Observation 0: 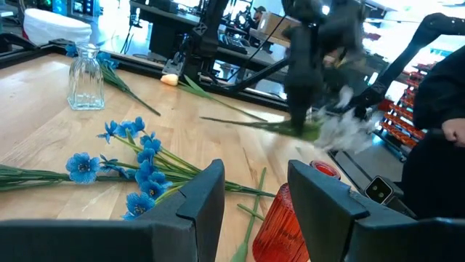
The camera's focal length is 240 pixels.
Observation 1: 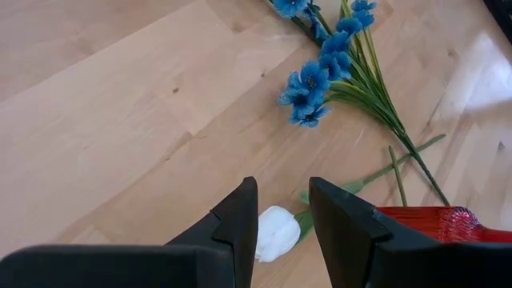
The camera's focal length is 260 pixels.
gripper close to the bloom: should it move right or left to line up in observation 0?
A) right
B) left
B) left
